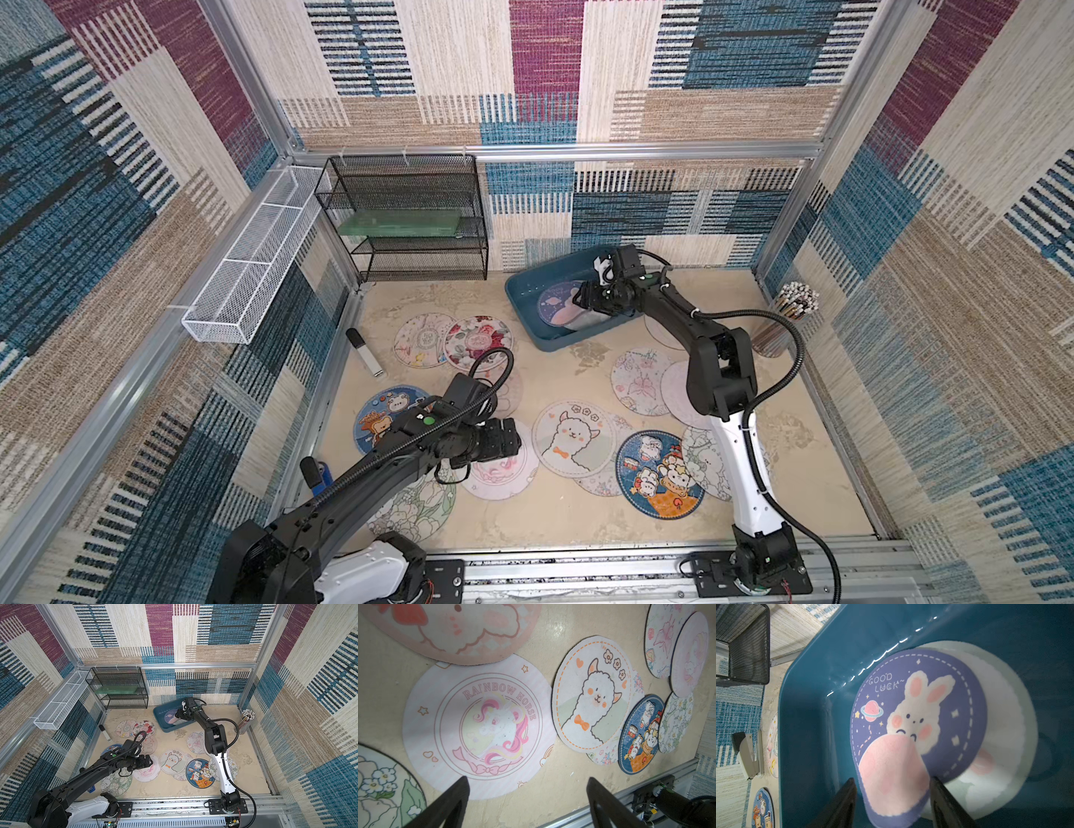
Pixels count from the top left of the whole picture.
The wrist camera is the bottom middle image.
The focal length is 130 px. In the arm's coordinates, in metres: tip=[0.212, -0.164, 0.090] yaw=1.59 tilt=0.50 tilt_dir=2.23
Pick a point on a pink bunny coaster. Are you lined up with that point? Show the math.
Pink bunny coaster: pixel (454, 633)
Spot straight below the gripper: (509, 744)
Gap right in the picture ~ -0.050 m
Gap up in the picture ~ 0.117 m
Picture right, in the arm's axes = (cos(yaw), sin(yaw)) = (cos(1.59), sin(1.59)) = (-0.019, 1.000)
Picture up, in the arm's axes = (-sin(yaw), cos(yaw)) = (-1.000, -0.019)
Move = gap right * picture right + gap up * picture up = -0.050 * (-0.019, 1.000) + 0.117 * (-1.000, -0.019) = (-0.116, -0.052) m
Target = tip + move = (0.212, -0.164) + (-0.116, -0.052) = (0.096, -0.216) m
Distance to move = sqrt((-0.116)**2 + (-0.052)**2) = 0.127 m
Lined up (within 0.02 m)? 0.127 >= 0.02, so no
